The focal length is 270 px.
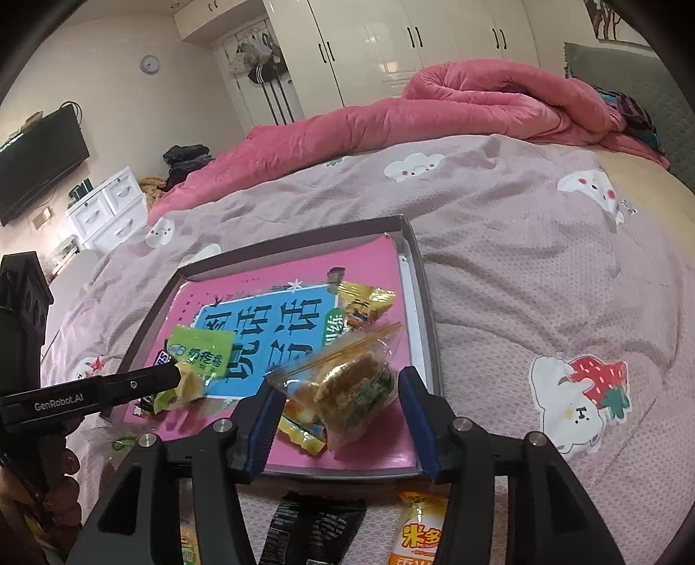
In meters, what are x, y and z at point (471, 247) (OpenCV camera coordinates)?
(0.107, -0.048, 0.204)

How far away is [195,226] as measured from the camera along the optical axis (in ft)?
1.427

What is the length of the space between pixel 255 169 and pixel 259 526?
2.284 ft

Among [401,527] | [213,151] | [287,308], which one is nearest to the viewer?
[401,527]

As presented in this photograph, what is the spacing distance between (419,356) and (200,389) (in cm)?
16.9

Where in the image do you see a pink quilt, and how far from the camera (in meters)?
[456,104], 0.490 meters

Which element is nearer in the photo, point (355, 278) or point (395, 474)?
point (395, 474)

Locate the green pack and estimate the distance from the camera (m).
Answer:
(196,361), 0.200 m

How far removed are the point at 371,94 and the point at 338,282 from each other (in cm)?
247.5

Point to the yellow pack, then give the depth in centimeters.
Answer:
(365,304), 16.2 centimeters

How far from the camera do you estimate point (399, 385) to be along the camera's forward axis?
4.64 inches

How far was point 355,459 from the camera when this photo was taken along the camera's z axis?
0.133 metres

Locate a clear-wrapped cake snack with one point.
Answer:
(348, 383)

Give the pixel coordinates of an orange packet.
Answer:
(417,535)

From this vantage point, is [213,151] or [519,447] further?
[213,151]

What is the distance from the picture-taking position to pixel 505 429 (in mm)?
118

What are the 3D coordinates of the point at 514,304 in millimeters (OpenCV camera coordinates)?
(126, 1, 169)

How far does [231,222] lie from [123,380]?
0.336 metres

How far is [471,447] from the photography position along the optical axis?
6.4cm

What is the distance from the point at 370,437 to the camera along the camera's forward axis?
0.140 m

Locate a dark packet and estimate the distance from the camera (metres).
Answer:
(317,530), 0.095 metres

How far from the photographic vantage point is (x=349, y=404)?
0.126 m

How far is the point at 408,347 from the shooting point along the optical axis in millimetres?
176
